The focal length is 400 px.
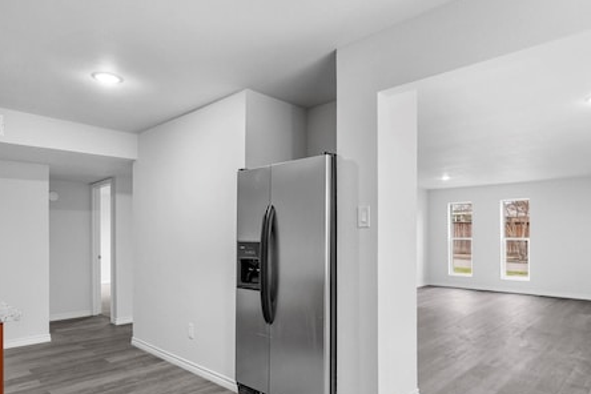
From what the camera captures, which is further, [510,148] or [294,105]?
[510,148]

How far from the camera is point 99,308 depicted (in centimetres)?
659

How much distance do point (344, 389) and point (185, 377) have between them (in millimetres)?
1839

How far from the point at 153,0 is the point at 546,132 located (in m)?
4.57

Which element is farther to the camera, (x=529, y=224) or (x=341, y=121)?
(x=529, y=224)

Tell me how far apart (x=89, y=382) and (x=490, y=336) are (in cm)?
469

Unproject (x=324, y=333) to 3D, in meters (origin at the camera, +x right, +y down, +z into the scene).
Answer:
(0.19, 0.92, 2.61)

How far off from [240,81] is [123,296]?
4165 millimetres

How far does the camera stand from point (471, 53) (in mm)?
2058

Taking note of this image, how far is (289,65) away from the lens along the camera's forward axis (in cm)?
301

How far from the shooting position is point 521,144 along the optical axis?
5.40 m

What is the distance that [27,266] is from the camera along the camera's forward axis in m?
4.98

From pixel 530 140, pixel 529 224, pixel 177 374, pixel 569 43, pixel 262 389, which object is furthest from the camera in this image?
pixel 529 224

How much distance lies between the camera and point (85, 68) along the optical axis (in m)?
3.07

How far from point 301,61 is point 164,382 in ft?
9.76

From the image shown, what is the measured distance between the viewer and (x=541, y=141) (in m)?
5.26

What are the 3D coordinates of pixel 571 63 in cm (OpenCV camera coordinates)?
(201, -96, 294)

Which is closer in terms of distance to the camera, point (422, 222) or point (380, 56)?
point (380, 56)

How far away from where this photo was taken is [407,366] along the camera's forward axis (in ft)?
10.1

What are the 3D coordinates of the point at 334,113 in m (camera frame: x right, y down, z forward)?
(0.37, -0.77, 3.81)

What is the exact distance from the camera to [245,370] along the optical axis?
3164mm

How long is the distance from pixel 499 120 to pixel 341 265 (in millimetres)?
2856

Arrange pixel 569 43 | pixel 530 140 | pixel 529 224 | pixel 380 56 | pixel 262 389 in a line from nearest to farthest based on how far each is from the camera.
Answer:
pixel 569 43, pixel 380 56, pixel 262 389, pixel 530 140, pixel 529 224
